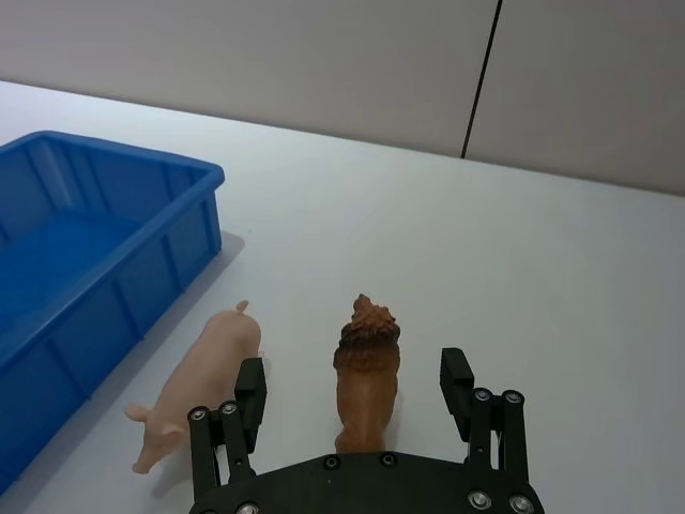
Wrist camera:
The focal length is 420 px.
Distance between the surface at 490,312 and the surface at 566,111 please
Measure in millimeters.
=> 269 mm
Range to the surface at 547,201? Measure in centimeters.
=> 43.3 cm
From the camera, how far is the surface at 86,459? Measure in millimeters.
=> 218 mm
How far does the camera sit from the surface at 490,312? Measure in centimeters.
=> 31.3 cm
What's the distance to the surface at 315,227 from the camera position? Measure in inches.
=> 15.2 in
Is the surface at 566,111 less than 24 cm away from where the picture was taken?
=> No
